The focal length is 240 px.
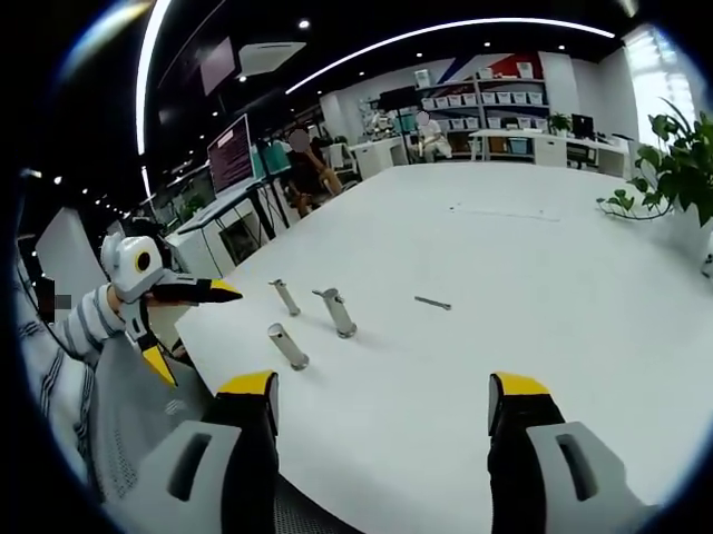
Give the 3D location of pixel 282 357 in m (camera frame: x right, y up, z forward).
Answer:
(-0.116, -0.112, 0.281)

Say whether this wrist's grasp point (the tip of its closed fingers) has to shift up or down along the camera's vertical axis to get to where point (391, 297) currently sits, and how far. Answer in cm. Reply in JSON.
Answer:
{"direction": "up", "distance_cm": 2.7}

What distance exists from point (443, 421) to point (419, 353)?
3.29 inches

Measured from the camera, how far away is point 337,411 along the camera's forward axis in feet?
0.673

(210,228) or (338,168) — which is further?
(338,168)

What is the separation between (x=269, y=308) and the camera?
0.381 metres

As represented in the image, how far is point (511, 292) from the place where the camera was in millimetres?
273

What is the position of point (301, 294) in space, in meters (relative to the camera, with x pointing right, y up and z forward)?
(-0.119, -0.037, 0.391)

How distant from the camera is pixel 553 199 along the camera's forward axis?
0.461 m

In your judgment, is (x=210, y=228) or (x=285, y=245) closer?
(x=285, y=245)

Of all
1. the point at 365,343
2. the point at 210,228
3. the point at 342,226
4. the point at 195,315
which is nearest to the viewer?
the point at 365,343

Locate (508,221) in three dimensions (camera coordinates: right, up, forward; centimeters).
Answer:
(28.2, 10.4, 42.1)

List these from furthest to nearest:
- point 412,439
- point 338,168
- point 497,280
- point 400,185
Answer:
point 338,168
point 400,185
point 497,280
point 412,439

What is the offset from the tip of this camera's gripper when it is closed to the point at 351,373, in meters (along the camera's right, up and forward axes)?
(-0.025, -0.048, 0.115)

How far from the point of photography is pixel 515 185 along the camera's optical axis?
590 mm

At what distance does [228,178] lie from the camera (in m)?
0.714

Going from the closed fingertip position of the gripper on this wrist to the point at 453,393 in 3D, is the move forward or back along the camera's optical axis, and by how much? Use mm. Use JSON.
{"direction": "forward", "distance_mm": 67}

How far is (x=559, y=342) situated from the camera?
0.623ft

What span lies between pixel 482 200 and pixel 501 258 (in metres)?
0.269

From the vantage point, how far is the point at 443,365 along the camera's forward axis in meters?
0.220

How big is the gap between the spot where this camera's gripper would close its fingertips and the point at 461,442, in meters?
0.111

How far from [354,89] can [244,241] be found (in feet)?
17.132

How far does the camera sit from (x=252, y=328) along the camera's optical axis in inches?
13.61

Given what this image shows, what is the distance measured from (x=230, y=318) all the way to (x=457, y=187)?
692 millimetres

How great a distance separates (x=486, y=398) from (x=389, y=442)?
0.096 meters

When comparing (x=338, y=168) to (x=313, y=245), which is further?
(x=338, y=168)

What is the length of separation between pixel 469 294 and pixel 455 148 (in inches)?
210.71
